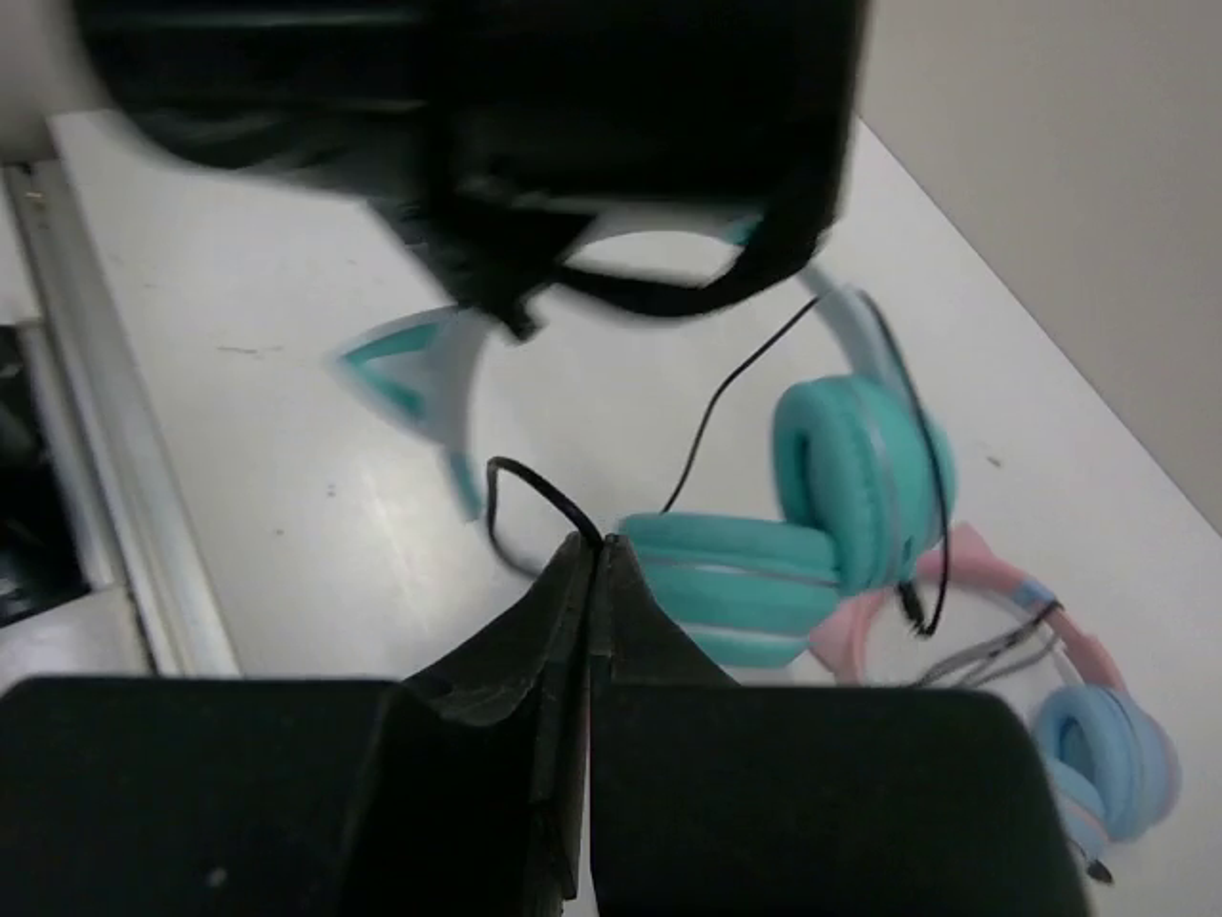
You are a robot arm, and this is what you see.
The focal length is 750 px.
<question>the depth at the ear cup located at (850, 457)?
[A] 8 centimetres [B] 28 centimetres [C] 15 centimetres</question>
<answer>B</answer>
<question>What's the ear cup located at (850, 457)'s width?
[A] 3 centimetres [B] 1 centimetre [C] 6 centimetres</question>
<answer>C</answer>
